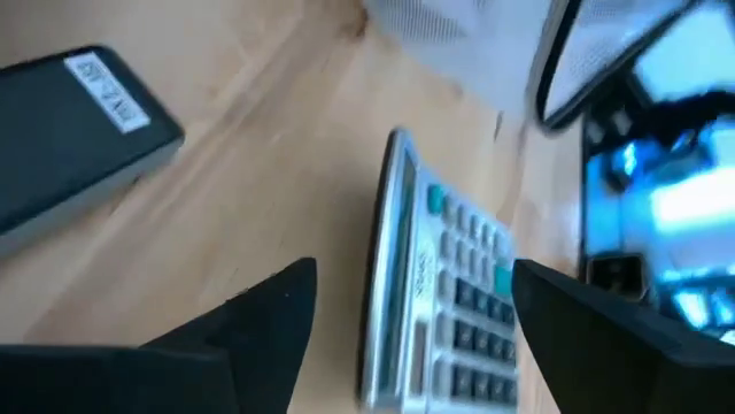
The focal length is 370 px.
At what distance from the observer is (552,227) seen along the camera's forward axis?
0.33 m

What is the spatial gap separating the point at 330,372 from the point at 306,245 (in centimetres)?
5.8

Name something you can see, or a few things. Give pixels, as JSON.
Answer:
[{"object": "calculator", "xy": [442, 311]}]

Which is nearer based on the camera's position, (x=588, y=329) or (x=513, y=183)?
(x=588, y=329)

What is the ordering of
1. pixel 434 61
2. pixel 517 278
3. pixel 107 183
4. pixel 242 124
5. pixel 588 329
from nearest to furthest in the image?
pixel 588 329
pixel 517 278
pixel 107 183
pixel 242 124
pixel 434 61

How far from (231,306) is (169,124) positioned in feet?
0.30

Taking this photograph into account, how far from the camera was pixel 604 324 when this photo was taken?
65mm

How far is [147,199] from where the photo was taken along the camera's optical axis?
0.14 meters

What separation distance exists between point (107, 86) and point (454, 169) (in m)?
0.20

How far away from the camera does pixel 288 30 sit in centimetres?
20.6

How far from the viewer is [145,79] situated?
151mm

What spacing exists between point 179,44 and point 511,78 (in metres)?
0.30

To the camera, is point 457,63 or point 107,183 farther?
point 457,63

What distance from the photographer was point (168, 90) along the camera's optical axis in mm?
156

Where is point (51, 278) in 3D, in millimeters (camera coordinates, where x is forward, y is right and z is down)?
(117, -101, 22)

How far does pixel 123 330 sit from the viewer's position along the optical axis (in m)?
0.12

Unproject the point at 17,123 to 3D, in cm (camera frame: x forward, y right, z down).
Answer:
(10.4, -10.0, -2.5)

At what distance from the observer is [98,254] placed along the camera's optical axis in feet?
0.41
